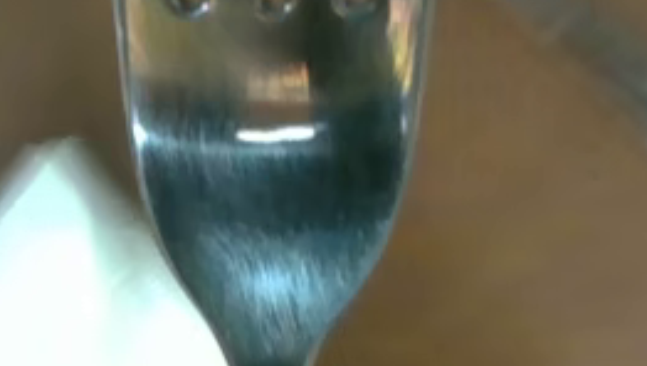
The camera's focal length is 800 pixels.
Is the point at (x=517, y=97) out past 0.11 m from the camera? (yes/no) yes
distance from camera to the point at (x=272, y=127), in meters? The camera is 0.073 m from the point at (x=272, y=127).
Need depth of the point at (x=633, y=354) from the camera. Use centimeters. It's roughly 23.7 cm from the lens.
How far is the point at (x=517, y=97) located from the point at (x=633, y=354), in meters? Estimated: 0.080 m.
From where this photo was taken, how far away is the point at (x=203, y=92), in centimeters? About 7.2 cm.
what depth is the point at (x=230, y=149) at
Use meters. I'd say 0.073 m.
